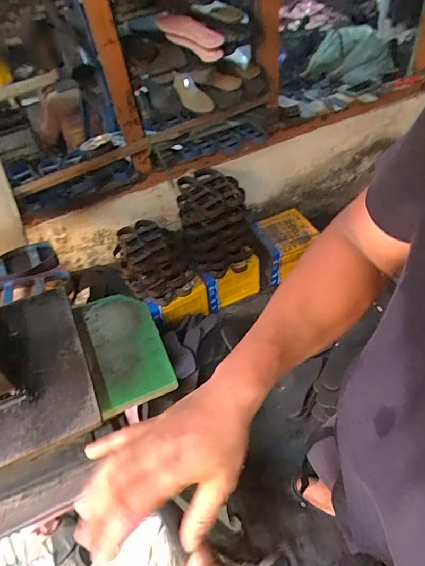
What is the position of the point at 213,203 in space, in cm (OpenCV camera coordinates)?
(0.3, -29.4, 138.1)

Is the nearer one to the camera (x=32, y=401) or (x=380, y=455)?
(x=380, y=455)

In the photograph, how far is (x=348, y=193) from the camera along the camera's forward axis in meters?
1.925

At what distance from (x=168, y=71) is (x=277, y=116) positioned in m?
0.517

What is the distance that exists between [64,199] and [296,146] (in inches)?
37.93

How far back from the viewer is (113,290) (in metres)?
1.410

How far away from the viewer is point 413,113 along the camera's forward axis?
5.878 ft

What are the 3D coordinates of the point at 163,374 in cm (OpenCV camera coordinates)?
(-8.5, 16.0, 65.8)

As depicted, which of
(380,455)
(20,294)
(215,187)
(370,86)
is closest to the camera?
(380,455)

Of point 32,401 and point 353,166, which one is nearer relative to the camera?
point 32,401

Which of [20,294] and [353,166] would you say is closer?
[20,294]

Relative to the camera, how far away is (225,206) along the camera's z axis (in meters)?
1.379

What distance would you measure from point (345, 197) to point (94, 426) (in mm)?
1750

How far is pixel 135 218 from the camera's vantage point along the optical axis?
1478 mm

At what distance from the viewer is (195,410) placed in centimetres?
33.0

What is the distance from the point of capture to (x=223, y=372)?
0.354 m

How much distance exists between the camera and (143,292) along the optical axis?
4.701 feet

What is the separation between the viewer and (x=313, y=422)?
132.2cm

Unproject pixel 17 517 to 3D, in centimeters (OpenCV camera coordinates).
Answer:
(-28.1, 33.8, 54.1)

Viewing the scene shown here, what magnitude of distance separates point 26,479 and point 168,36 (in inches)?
41.78

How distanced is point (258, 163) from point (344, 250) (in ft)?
4.135

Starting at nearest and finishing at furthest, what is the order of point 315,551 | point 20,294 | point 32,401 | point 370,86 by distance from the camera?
point 32,401, point 20,294, point 315,551, point 370,86

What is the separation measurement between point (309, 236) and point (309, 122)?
0.477m
